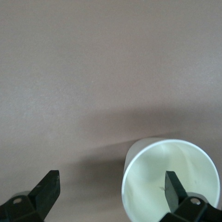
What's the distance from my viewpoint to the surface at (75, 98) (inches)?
Roughly 8.5 inches.
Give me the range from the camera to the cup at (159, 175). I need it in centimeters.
21.2 centimeters.
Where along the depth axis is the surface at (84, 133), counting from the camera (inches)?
Around 8.4 inches.
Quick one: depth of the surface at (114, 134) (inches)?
About 8.5 inches.
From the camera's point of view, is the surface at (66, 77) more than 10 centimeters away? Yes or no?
yes
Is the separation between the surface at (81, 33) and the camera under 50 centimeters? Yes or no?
yes
